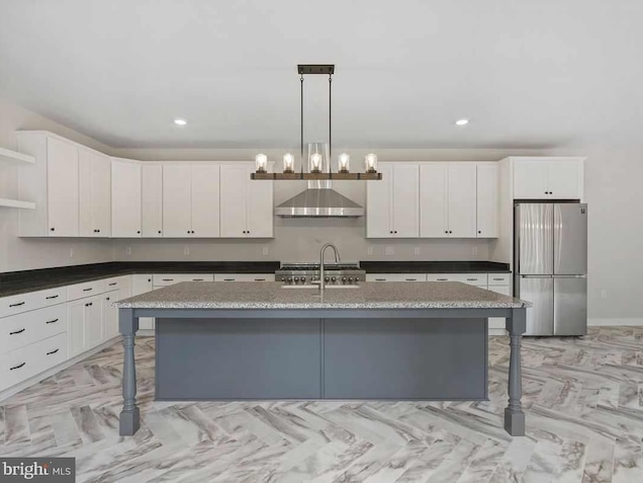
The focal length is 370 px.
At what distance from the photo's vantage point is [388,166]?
5.28m

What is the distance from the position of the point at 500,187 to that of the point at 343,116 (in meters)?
2.64

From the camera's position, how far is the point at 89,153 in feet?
14.8

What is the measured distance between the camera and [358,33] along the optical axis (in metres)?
2.49

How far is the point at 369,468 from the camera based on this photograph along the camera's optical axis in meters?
2.09

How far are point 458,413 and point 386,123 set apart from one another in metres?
3.10

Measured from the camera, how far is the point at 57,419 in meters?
2.65

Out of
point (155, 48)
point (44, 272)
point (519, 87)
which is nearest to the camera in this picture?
point (155, 48)

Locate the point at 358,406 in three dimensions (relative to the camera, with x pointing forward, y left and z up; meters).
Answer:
(2.85, -0.28, -1.26)

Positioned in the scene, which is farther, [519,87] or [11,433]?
[519,87]

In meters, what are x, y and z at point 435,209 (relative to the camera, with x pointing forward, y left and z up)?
(5.32, -1.62, 0.46)

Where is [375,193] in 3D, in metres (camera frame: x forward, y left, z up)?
(5.31, -0.77, 0.68)

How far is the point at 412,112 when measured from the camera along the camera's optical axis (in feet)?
13.1

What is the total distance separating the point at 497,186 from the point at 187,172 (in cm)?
441

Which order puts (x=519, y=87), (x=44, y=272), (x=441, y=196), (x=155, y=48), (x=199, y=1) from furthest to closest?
(x=441, y=196), (x=44, y=272), (x=519, y=87), (x=155, y=48), (x=199, y=1)

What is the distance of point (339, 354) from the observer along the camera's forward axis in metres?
2.90

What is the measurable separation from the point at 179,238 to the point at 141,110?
2.07 meters

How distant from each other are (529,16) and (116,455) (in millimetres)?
3639

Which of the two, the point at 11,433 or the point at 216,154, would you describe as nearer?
the point at 11,433

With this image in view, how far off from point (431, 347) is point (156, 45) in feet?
9.87

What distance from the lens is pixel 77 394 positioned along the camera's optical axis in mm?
3106

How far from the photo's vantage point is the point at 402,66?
9.62 ft

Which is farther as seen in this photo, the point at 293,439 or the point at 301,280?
the point at 301,280
